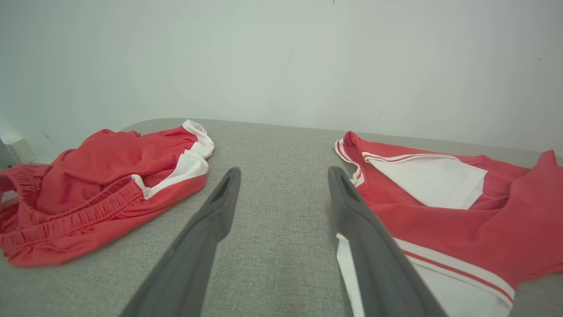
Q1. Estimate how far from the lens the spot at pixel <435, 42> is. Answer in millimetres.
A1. It's 538 millimetres away.

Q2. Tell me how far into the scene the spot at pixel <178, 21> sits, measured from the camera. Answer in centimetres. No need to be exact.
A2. Approximately 52 centimetres.

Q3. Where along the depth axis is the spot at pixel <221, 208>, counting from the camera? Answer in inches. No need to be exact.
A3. Depth: 3 inches.

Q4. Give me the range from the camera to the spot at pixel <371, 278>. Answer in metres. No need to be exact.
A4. The depth is 0.06 metres.

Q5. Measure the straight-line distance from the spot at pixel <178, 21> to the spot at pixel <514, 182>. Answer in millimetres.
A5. That's roughly 726 millimetres.

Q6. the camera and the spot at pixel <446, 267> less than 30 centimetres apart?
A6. Yes.

